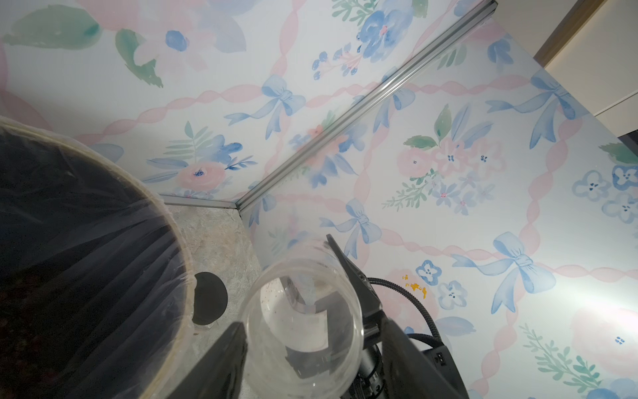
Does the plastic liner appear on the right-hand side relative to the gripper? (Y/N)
N.
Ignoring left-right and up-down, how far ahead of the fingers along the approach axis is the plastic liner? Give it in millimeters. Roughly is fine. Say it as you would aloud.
One hundred twenty-eight millimetres.
